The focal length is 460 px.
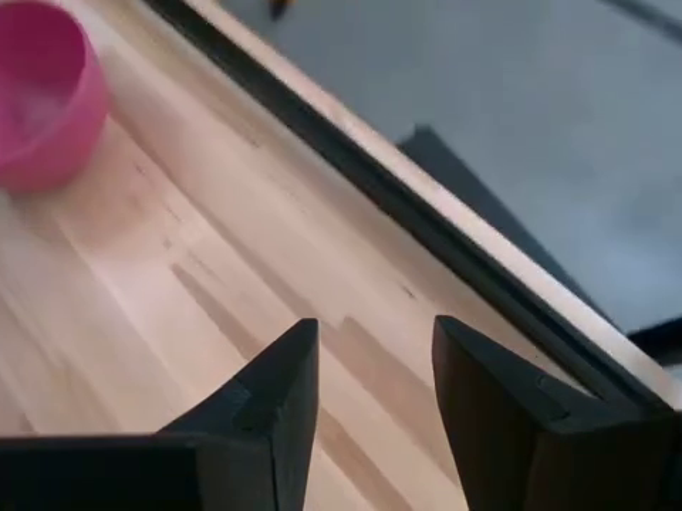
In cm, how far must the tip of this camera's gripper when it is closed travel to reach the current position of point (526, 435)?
5.0

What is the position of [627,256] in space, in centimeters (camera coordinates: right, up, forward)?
(75.6, -0.2, 122.9)

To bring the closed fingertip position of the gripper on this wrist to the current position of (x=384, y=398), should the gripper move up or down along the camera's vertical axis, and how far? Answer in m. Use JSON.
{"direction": "down", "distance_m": 0.072}

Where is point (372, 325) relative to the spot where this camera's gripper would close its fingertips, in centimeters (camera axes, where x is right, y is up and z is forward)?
(1.3, -2.9, 20.3)

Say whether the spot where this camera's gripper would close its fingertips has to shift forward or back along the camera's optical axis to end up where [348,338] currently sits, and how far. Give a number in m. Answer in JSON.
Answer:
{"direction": "forward", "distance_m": 0.200}

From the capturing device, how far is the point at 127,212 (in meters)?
0.35

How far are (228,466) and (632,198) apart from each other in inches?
59.50

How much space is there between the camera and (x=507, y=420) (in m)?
0.07

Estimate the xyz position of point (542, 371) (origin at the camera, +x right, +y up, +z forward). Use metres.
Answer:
(0.032, -0.018, 0.073)

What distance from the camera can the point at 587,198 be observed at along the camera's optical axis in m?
1.30

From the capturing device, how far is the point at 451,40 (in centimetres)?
154.3

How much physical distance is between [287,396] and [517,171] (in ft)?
4.60

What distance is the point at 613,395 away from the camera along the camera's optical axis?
0.27 meters

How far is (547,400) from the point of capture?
0.213ft

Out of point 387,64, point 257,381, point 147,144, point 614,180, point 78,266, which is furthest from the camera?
point 387,64

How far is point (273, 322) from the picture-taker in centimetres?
31.6

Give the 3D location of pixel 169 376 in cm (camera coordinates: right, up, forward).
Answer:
(-11.5, -8.2, 30.6)

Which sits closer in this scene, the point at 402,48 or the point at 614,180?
the point at 614,180

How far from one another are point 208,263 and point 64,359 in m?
0.12

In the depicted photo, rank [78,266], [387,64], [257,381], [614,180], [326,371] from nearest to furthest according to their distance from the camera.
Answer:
1. [257,381]
2. [326,371]
3. [78,266]
4. [614,180]
5. [387,64]

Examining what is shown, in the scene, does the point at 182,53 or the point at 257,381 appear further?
the point at 182,53

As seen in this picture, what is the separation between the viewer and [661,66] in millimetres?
1475

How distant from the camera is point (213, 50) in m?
0.41

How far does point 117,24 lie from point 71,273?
25.0cm

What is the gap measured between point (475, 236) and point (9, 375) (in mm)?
336

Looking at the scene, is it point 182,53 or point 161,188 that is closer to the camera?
point 161,188

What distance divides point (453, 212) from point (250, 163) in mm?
161
